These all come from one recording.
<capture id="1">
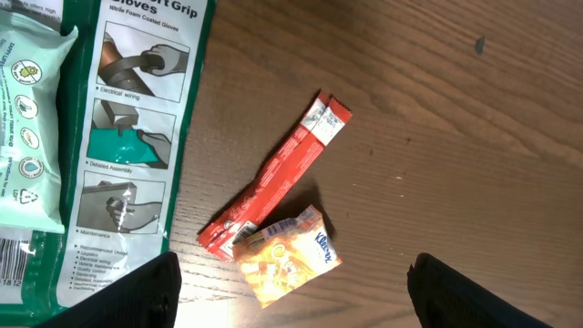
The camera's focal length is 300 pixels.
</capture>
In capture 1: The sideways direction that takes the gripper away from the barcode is right.
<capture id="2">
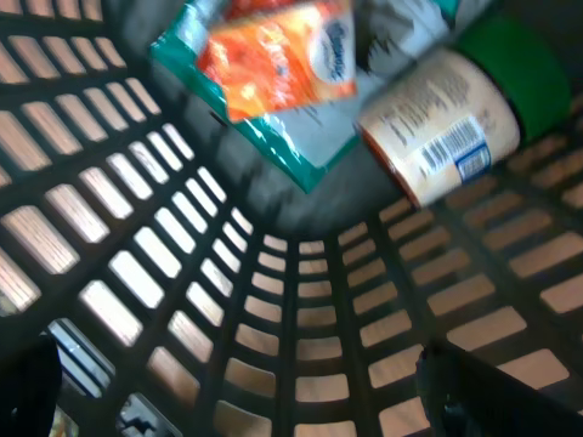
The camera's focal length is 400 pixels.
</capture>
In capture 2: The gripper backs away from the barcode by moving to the left.
